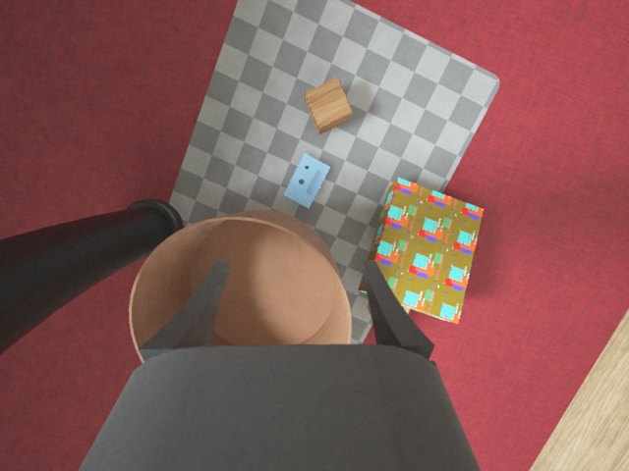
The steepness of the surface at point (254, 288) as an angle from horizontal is 0 deg.
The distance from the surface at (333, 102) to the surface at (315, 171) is 9.8 cm.
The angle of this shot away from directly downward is 11 deg.
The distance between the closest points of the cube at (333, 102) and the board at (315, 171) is 3.4 cm.
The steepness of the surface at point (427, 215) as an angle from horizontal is 21 deg.
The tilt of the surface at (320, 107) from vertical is 90 deg.
